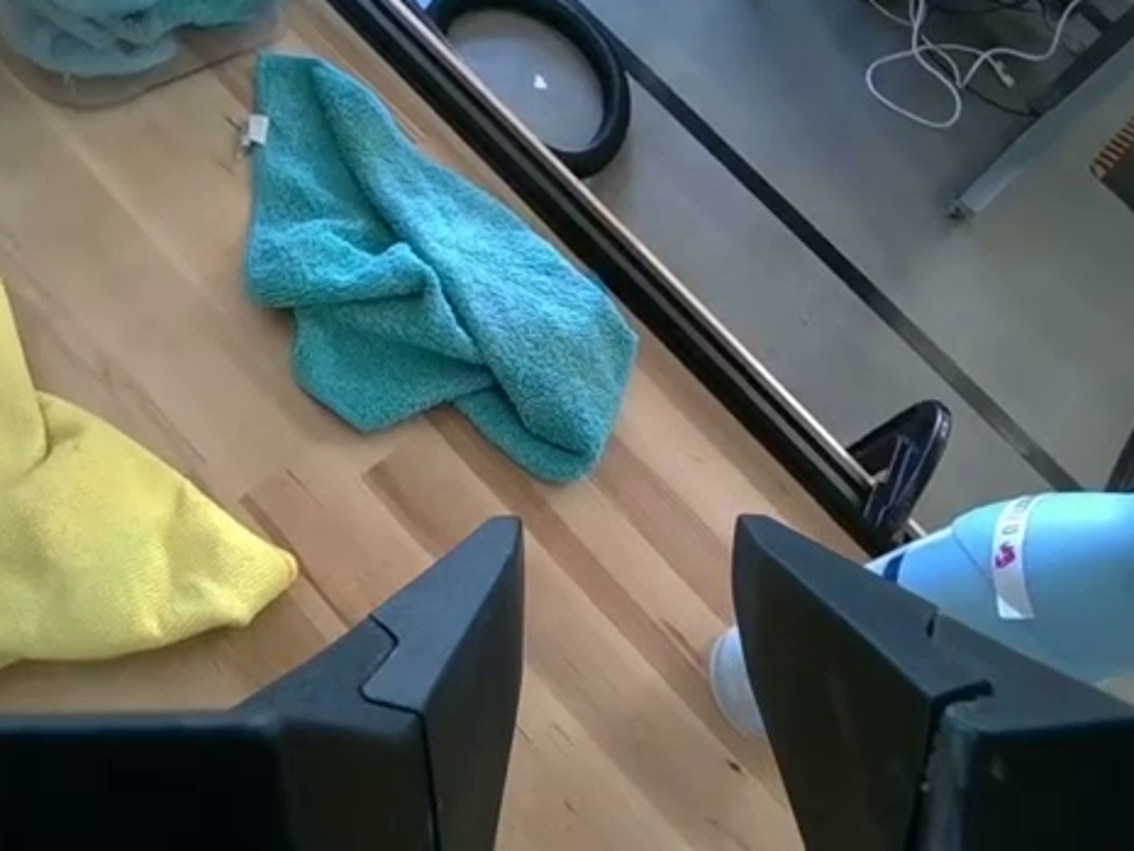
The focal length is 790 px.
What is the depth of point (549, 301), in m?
0.405
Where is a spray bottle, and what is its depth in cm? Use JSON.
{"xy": [1101, 559], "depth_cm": 20.9}
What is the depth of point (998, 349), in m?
1.961
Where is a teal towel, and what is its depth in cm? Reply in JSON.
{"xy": [430, 281], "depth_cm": 36.6}
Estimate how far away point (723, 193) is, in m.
1.869
